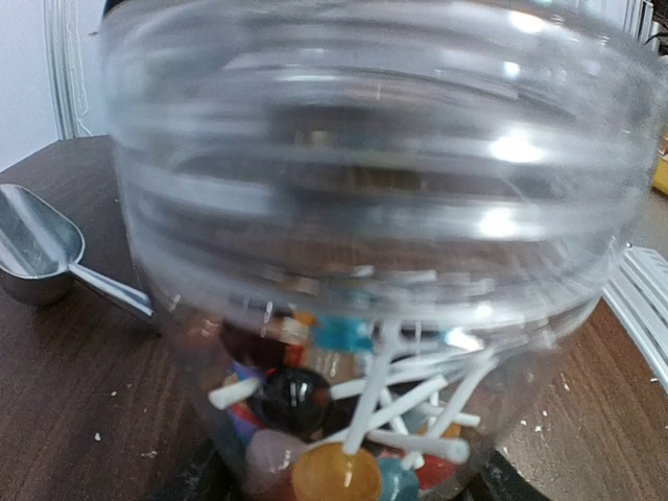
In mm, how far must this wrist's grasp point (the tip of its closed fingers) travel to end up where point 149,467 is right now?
73

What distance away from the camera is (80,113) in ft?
1.639

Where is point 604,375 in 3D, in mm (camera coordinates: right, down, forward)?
(137, 60, 142)

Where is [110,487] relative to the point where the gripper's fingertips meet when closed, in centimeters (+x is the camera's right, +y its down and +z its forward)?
(-8.3, 2.7, -0.6)

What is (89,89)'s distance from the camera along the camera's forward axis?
1.570 ft

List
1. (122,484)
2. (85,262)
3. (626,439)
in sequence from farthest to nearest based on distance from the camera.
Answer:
(85,262) → (626,439) → (122,484)

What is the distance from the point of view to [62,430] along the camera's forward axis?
0.325 ft

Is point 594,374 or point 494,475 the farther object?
point 594,374

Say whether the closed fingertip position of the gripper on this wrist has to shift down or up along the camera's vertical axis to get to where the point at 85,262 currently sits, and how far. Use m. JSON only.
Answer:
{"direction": "up", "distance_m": 0.052}

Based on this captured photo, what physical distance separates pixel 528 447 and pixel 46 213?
279mm

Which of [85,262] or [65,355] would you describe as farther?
[85,262]

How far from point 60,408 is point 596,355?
10.39 inches

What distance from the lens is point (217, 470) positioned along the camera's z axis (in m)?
0.075

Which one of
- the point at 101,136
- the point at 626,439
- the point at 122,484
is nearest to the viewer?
the point at 122,484

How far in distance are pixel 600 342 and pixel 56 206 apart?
0.441m

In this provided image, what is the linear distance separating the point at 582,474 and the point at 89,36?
79.3 centimetres

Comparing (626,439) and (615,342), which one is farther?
(615,342)

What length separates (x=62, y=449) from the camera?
93 mm

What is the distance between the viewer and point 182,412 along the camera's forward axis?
0.119 m

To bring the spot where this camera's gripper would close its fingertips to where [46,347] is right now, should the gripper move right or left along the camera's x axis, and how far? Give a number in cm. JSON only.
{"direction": "left", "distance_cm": 15.1}

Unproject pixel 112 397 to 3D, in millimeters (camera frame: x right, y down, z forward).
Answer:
(-96, 57, 118)

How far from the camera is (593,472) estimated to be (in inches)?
3.93

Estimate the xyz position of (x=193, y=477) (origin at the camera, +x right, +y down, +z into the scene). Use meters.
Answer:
(-0.034, 0.049, 0.064)

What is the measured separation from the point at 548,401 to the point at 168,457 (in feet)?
0.519

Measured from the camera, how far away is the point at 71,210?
24.9 centimetres

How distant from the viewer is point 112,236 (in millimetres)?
217

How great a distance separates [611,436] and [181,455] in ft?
0.587
